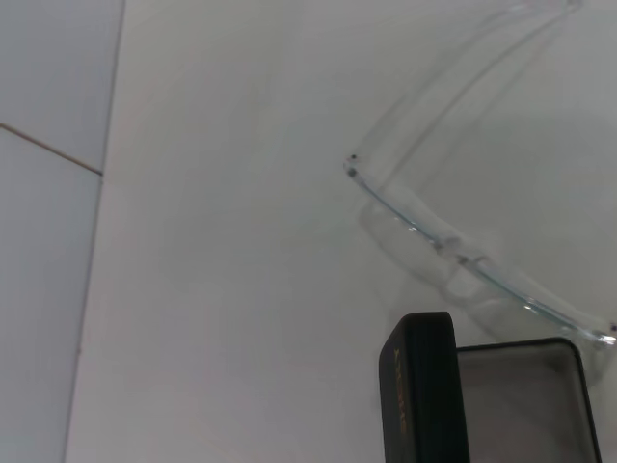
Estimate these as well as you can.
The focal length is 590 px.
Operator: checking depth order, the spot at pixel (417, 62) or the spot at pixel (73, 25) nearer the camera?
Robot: The spot at pixel (417, 62)
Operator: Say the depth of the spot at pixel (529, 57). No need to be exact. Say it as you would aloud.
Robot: Three hundred thirty-nine millimetres
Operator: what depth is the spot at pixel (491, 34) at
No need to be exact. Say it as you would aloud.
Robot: Three hundred fifty-four millimetres
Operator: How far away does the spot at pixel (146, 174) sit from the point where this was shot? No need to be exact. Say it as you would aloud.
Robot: Four hundred seventy-six millimetres
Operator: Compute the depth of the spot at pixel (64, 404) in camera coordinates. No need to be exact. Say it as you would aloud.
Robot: Four hundred twenty-seven millimetres
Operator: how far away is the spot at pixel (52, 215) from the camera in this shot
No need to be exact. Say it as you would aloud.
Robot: Four hundred thirty-nine millimetres
